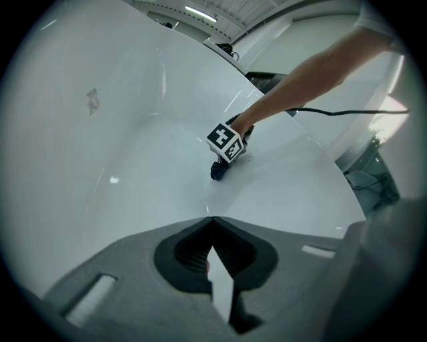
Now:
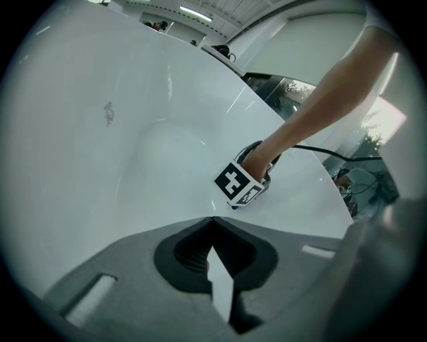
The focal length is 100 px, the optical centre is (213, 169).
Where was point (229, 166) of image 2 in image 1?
moved
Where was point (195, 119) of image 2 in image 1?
[191, 115]
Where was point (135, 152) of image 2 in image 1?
[122, 148]
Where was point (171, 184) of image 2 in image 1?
[159, 184]
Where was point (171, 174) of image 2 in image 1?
[159, 173]
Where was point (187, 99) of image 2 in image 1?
[183, 93]
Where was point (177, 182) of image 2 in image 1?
[166, 182]
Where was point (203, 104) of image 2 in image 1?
[201, 99]
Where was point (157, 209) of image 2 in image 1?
[140, 212]
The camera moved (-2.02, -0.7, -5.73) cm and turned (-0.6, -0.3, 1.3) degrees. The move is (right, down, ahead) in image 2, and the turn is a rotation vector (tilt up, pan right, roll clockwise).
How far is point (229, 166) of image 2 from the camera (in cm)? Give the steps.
Match in image 1: it moved, so can't triangulate
Depth by eye ≈ 19.1 cm
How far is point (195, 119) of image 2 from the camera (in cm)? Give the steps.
Match in image 1: (191, 115)
Lens distortion: too large to triangulate
Depth by eye ≈ 67.3 cm
